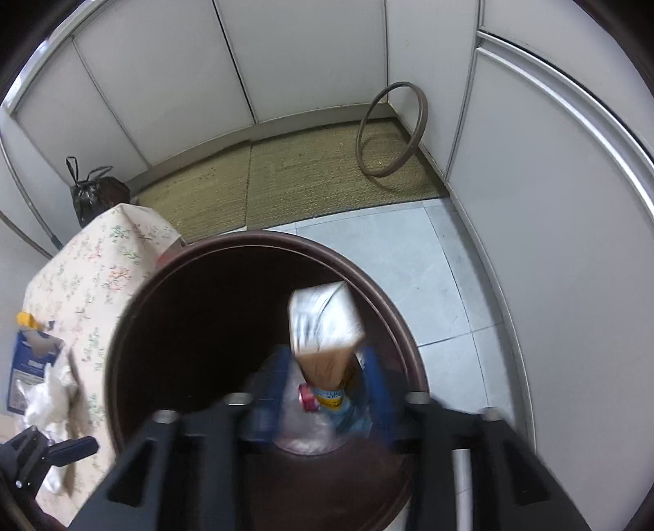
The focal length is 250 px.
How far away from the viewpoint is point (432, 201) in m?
0.523

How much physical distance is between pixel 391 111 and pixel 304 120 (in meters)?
0.274

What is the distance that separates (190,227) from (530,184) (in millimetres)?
711

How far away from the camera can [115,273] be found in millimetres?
231

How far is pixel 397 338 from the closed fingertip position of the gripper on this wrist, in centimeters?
4.1

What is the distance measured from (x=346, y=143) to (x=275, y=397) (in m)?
0.719

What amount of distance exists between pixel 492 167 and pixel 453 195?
0.479ft

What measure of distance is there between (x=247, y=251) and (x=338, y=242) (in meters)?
0.334

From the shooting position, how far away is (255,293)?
23.0 cm

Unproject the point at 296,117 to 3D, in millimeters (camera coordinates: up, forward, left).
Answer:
(502, 622, 96)

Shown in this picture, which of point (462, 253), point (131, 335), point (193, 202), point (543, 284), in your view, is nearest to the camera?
point (131, 335)

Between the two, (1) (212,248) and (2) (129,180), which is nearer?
(1) (212,248)

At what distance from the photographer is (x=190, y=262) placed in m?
0.185

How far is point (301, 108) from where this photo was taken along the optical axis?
59.2 cm

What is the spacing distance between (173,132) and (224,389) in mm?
738

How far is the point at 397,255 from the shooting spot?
0.478 meters

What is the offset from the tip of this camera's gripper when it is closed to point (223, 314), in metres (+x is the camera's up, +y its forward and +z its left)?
(0.009, 0.109, 0.107)

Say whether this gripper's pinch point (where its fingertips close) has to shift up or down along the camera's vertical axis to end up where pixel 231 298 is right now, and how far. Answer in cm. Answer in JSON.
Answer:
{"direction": "up", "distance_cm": 2.6}

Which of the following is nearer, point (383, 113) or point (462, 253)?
point (462, 253)

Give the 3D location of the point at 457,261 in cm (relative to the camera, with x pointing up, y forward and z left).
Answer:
(5.1, 45.8, -25.6)

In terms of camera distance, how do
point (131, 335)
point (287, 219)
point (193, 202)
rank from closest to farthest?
point (131, 335) → point (287, 219) → point (193, 202)

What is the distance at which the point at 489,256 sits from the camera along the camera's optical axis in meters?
0.353

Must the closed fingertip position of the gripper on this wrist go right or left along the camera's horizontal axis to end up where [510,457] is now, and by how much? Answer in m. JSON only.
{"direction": "right", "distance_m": 0.052}

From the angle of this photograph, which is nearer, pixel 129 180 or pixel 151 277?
pixel 151 277

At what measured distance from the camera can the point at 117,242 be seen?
10.27 inches

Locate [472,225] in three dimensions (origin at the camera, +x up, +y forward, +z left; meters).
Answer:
(0.109, 0.387, -0.254)

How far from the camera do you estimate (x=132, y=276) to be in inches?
9.47
